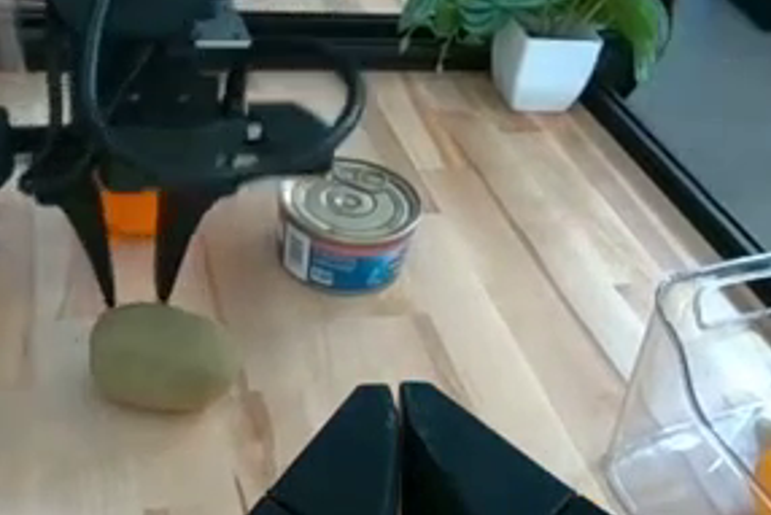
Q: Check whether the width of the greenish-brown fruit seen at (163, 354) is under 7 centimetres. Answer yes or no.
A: Yes.
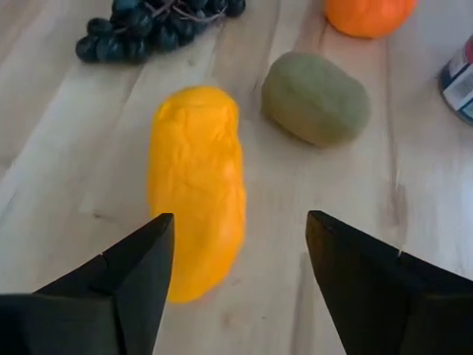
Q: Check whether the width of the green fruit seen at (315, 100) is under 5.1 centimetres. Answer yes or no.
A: No.
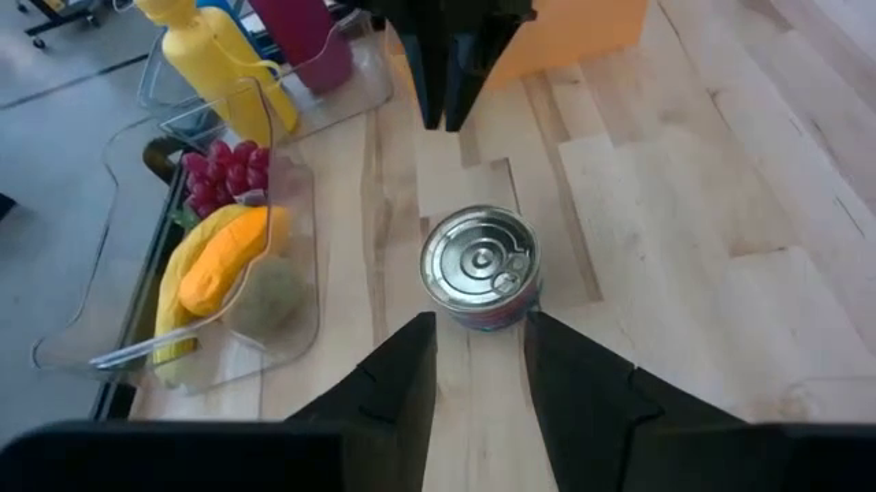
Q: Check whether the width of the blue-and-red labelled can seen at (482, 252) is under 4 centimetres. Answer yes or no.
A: No.
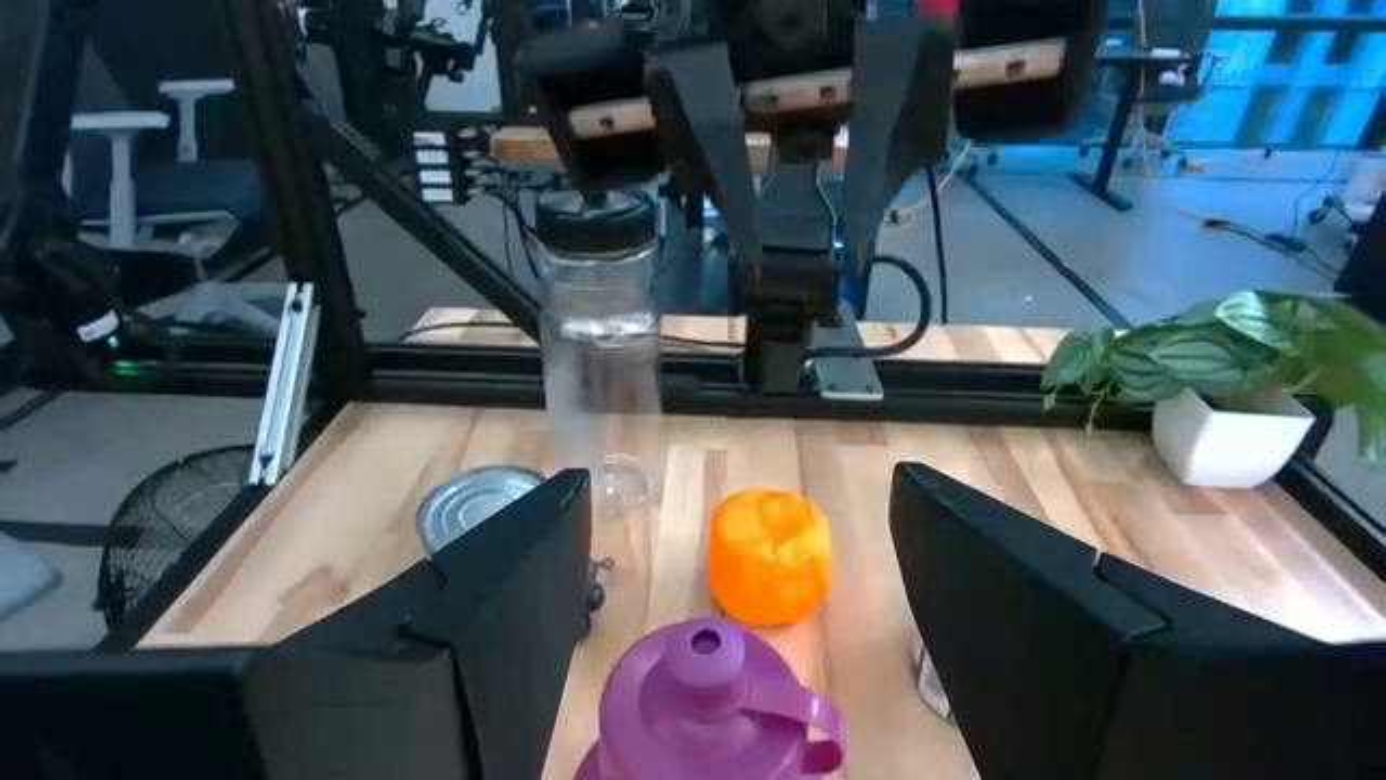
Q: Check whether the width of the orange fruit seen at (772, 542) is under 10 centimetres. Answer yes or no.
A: Yes.
